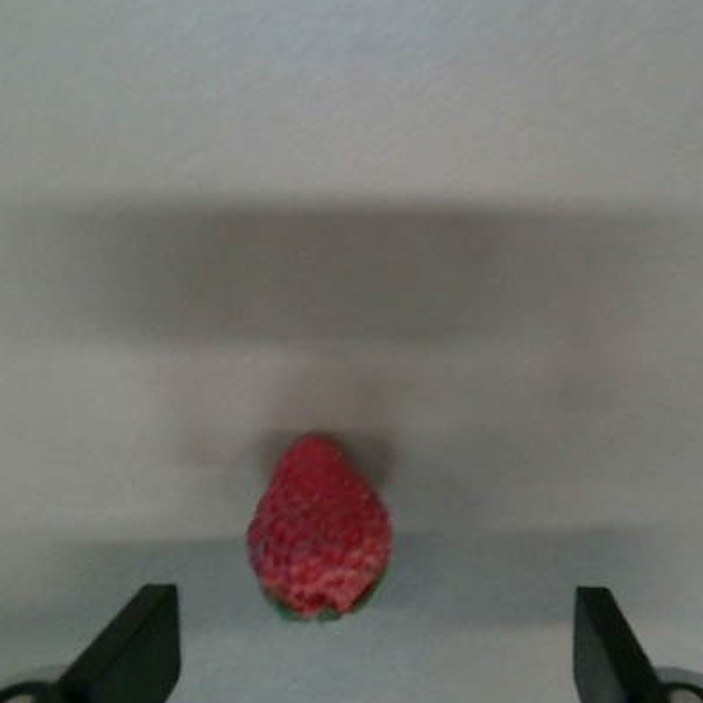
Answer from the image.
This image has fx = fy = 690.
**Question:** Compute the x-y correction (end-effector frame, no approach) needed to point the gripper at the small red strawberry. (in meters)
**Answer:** 0.009 left, 0.027 up

